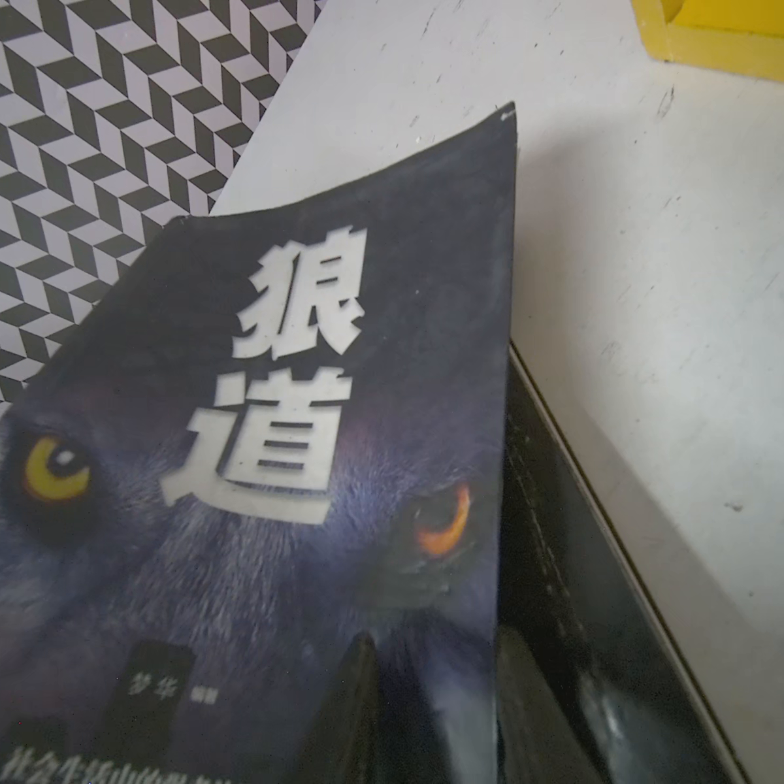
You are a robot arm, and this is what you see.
<question>how far till the fingertips are even with the dark book @ (223, 578)
Give it in centimeters.</question>
<answer>2.1 centimetres</answer>
<question>Within 2 centimetres, is the end effector aimed at the dark book @ (223, 578)? True or false?</question>
<answer>false</answer>
